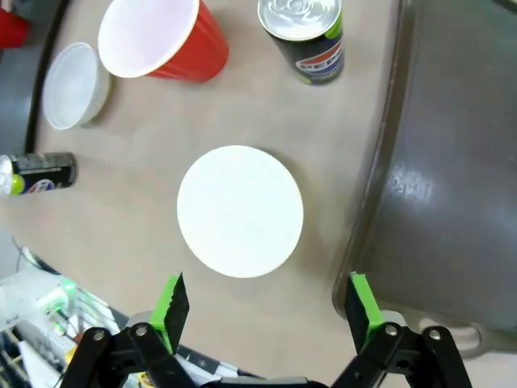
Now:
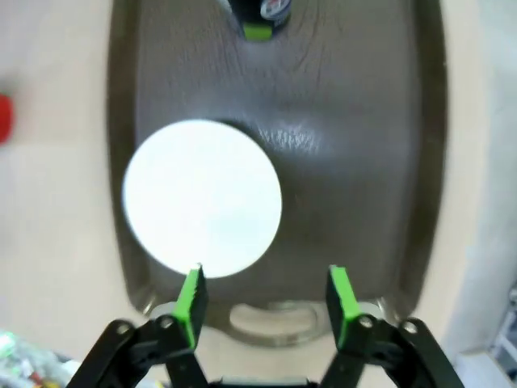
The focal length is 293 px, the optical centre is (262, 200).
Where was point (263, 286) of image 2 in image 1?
[452, 302]
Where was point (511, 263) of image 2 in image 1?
out of view
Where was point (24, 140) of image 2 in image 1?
[238, 88]
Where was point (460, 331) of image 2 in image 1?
out of view
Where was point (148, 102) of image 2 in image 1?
[416, 105]
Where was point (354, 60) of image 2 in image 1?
out of view
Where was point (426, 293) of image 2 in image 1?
out of view
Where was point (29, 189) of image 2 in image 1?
[225, 144]
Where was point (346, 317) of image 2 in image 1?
on the gripper
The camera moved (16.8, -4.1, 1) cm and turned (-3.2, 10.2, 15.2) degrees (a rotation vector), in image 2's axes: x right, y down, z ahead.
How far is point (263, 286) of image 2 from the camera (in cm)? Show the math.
Same point in image 1: (452, 302)
Lens distortion: too large to triangulate
Depth by eye ≈ 27.4 cm
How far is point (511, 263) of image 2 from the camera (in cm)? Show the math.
Same point in image 1: out of view, so can't triangulate
Depth by eye ≈ 120.3 cm
